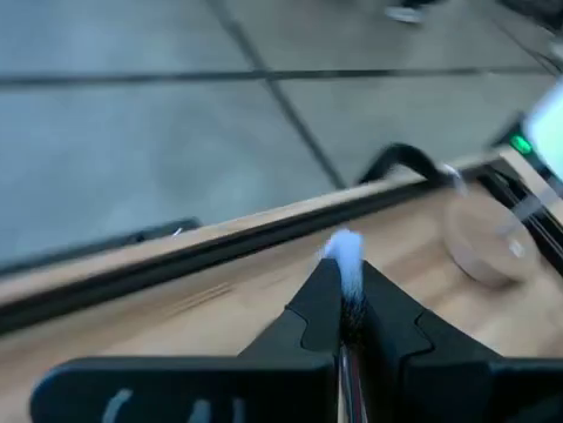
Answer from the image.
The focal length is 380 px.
3D distance between the surface at (313, 58) and the surface at (551, 217)	201 cm
farther from viewpoint the surface at (346, 114) vs the surface at (160, 112)	the surface at (346, 114)
the surface at (454, 78) depth	281 cm
the surface at (160, 112) / the surface at (550, 134) distance	156 cm
distance camera to the surface at (550, 134)	36 cm
depth to the surface at (313, 58)	232 cm
the surface at (551, 217) distance from lens	57 cm
the surface at (517, 96) distance to camera	300 cm
